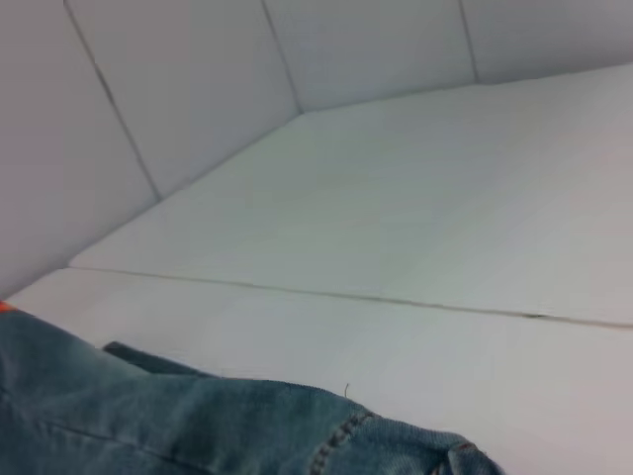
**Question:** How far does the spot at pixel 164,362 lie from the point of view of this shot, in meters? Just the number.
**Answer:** 0.504

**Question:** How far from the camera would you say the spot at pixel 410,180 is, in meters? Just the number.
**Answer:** 0.694

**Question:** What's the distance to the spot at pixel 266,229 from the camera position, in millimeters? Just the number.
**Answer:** 717

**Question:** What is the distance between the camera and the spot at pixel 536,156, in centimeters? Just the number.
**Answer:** 62.8

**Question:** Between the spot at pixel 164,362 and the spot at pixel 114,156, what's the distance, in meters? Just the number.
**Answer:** 0.497

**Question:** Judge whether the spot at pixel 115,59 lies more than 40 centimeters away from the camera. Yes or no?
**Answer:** Yes

